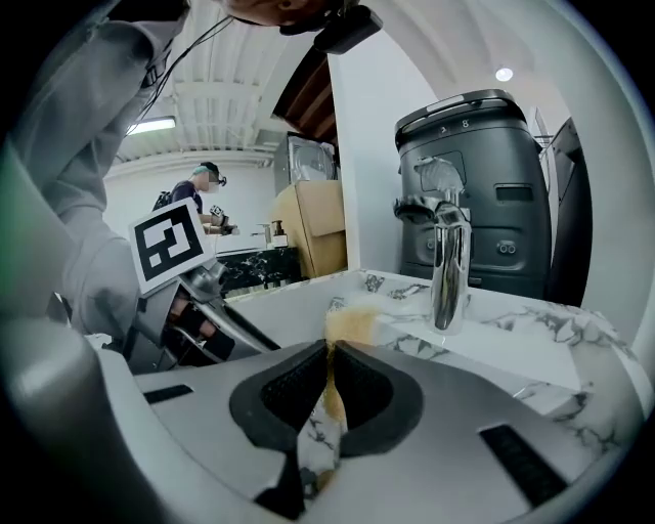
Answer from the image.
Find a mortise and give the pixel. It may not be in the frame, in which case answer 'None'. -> None
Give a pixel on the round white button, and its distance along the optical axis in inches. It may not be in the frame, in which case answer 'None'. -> None
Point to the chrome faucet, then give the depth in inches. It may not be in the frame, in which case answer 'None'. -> 450,261, 5.8 in
